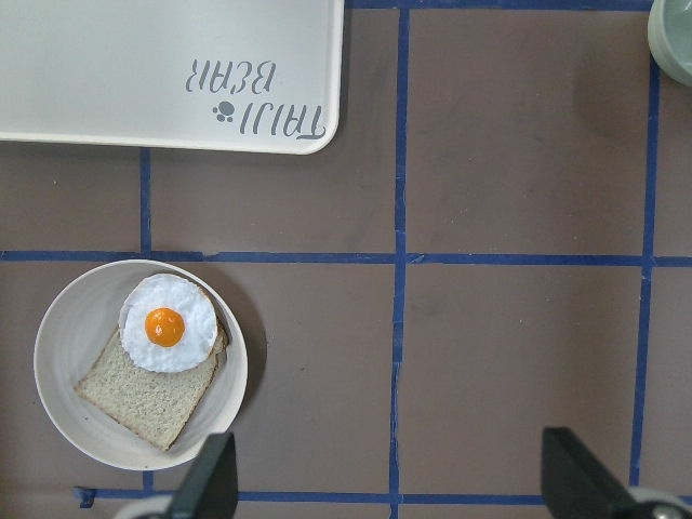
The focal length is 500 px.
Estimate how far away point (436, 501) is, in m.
0.497
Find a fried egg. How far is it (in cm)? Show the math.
Position in the image: (167, 323)
Opposite edges: (118, 322), (216, 322)
Size in the image = 216 − 118 = 98 px
Physical size ≈ 9.2 cm
Distance = focal length × physical size / size in the image = 500 × 9.2 / 98 = 46.9 cm
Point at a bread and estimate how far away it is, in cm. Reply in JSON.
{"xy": [155, 404], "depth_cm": 47.5}
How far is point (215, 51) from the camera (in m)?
0.469
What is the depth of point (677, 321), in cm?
48.3
